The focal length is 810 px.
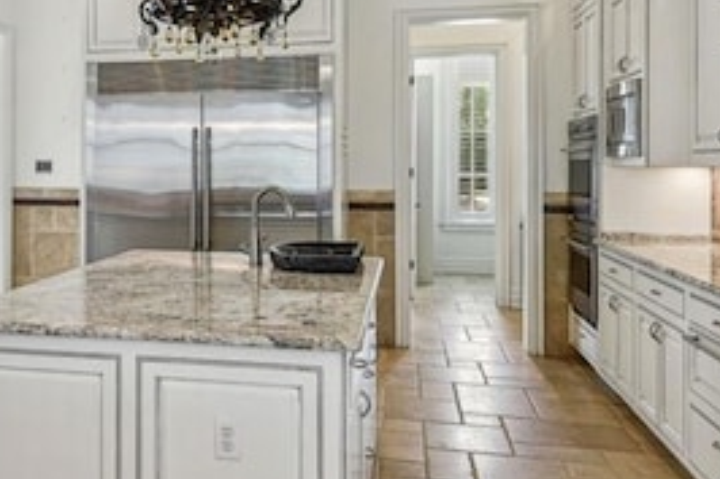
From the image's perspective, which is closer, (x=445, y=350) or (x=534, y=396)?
(x=534, y=396)

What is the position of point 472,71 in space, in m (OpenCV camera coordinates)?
(1.16, -1.85, 9.00)

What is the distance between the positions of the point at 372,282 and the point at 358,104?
2920mm

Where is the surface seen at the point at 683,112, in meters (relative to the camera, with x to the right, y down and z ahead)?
(1.48, -0.63, 4.16)

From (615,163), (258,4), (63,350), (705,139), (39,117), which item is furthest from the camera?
(39,117)

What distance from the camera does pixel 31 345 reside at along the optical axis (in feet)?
7.17

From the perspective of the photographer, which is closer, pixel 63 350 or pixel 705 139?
pixel 63 350

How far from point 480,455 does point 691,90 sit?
6.37 ft

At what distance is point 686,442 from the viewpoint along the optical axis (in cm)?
367

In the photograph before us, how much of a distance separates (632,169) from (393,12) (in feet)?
6.22

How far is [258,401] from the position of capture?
7.14 ft

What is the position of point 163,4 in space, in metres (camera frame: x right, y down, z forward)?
(-0.71, -0.85, 2.77)

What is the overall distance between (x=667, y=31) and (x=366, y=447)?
250 cm

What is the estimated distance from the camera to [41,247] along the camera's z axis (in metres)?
5.90

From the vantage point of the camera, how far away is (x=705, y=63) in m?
3.92

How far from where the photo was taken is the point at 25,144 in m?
5.84

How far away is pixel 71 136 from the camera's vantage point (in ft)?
19.1

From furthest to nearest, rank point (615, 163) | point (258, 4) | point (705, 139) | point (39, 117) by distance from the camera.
1. point (39, 117)
2. point (615, 163)
3. point (705, 139)
4. point (258, 4)

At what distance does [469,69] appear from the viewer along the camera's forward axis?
8.99 m

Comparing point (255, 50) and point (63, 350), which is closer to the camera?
point (63, 350)

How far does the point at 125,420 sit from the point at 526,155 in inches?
163

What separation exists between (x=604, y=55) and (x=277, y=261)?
262 centimetres

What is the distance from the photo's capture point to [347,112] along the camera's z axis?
5.64 meters
